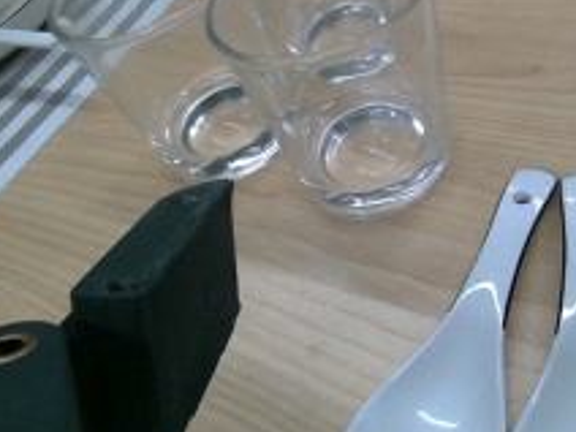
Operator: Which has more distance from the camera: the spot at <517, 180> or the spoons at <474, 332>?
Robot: The spot at <517, 180> is farther.
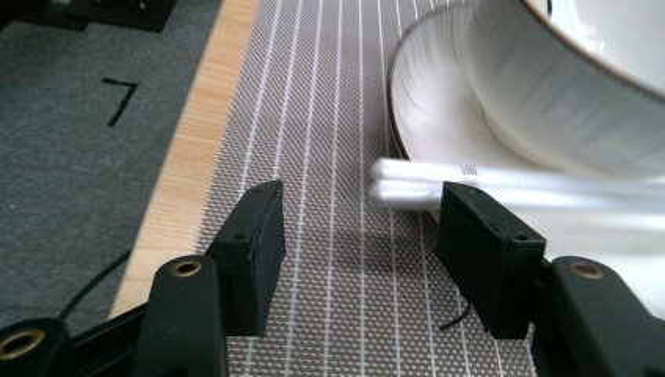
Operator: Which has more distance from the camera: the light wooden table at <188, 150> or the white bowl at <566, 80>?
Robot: The light wooden table is farther.
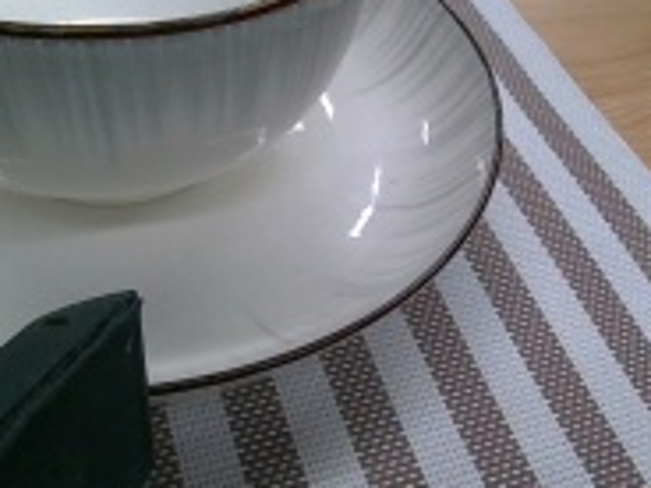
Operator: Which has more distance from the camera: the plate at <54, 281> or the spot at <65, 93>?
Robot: The plate at <54, 281> is farther.
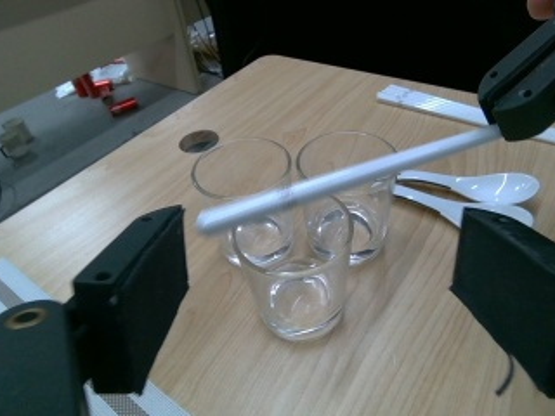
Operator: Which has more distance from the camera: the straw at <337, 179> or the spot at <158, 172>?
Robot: The spot at <158, 172> is farther.
